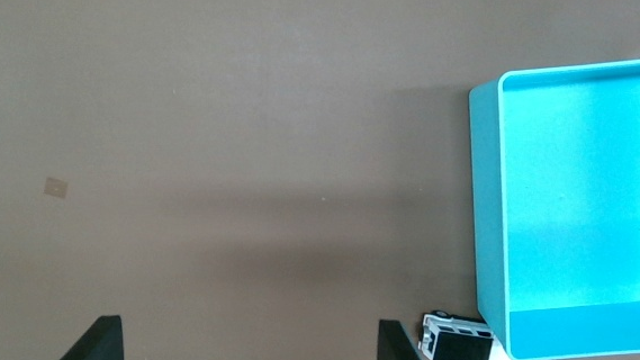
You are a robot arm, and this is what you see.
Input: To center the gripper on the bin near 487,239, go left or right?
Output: Right.
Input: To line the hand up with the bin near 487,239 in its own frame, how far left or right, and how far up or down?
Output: Go 25.5 centimeters to the right and 6.0 centimeters down.
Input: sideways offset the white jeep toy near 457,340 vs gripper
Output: Probably 22.6 centimeters to the right.
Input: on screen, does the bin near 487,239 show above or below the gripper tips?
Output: In the image, the bin near 487,239 is above the gripper tips.
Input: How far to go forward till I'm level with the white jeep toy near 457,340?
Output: Looks like 34.1 centimeters.
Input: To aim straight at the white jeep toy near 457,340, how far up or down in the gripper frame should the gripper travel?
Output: Looks like 18.6 centimeters down.
